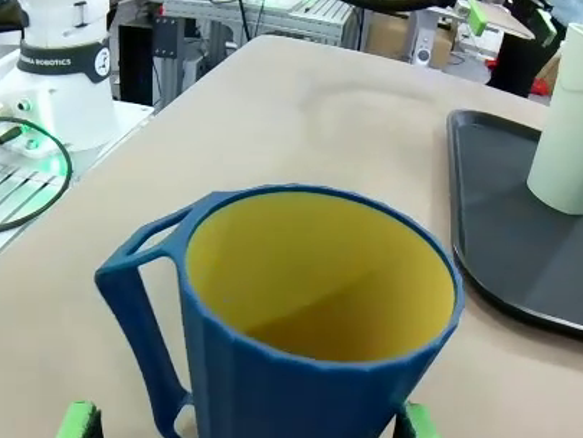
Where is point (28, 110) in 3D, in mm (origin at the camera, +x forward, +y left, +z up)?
(601, 335, 147)

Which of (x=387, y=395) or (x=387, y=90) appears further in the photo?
(x=387, y=90)

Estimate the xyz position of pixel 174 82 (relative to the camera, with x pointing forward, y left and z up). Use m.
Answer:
(1.829, 0.418, 0.503)

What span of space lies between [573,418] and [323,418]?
8.30 inches

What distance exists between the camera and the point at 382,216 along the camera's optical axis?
0.546 ft

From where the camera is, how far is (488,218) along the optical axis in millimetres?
403

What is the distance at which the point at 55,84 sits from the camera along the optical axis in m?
0.59

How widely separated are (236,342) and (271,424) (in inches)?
1.18

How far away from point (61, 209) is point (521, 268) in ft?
1.08

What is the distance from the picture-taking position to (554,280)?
0.35 metres

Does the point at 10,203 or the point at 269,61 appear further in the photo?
the point at 269,61

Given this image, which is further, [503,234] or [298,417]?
[503,234]

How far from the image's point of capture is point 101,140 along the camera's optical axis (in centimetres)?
66.4

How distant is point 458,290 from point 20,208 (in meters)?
0.56

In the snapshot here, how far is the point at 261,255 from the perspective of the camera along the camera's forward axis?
0.574 feet

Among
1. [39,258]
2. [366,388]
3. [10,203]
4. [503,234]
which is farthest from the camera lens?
[10,203]

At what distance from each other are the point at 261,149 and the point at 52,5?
1.112 feet

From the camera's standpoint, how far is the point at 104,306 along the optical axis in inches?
10.73

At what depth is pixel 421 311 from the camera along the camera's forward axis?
0.16 m

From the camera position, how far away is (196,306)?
0.385 feet

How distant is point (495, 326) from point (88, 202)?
28.6 centimetres

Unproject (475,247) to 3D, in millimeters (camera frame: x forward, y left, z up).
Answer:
(365, -135, -19)

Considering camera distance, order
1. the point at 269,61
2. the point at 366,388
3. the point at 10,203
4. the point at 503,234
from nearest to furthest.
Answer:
1. the point at 366,388
2. the point at 503,234
3. the point at 10,203
4. the point at 269,61
